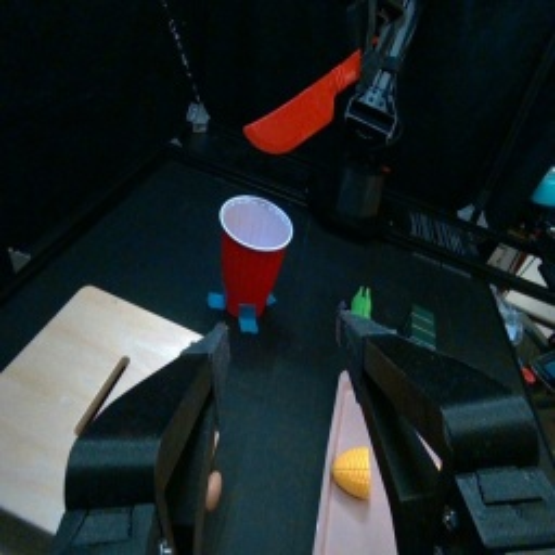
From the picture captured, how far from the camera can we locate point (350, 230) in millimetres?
686

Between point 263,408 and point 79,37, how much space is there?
465mm

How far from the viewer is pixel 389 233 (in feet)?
2.333

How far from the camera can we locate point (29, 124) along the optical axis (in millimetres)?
428

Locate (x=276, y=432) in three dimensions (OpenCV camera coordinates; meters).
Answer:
(-0.002, 0.128, 0.383)

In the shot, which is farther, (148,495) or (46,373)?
(46,373)

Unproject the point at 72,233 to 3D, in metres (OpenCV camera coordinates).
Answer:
(-0.309, -0.054, 0.506)

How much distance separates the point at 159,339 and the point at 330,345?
0.877ft

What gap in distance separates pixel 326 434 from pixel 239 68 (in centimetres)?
74.4

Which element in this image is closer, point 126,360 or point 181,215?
point 126,360

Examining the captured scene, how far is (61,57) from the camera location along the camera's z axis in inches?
17.99

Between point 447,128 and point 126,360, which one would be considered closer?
point 126,360

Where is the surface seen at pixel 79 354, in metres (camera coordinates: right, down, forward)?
(-0.155, 0.043, 0.263)

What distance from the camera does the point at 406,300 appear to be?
59.6 cm

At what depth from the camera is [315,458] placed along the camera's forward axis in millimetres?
374

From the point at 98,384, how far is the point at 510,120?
94.6 cm

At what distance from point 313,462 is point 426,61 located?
0.738 metres

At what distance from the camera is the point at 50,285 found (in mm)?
443

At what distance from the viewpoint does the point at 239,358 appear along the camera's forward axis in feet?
1.431

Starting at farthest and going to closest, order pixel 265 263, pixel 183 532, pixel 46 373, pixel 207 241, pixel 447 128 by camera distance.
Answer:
pixel 447 128, pixel 207 241, pixel 265 263, pixel 46 373, pixel 183 532

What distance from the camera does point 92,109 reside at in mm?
530

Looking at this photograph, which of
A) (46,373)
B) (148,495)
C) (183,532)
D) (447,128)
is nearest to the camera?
(148,495)

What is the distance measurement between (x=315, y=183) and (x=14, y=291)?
57.1 cm
